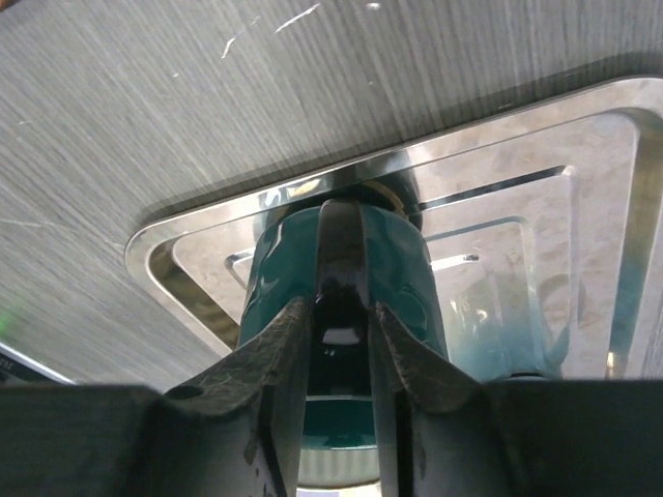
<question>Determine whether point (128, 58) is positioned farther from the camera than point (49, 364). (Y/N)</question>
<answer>N</answer>
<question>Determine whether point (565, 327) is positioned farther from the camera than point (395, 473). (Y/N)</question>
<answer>Y</answer>
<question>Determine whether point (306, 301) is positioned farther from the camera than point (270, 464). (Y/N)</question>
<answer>Y</answer>
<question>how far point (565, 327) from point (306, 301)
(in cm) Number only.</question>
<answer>21.6</answer>
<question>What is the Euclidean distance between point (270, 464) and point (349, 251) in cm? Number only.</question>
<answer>7.4</answer>
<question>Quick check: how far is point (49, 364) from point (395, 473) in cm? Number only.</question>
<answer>33.3</answer>
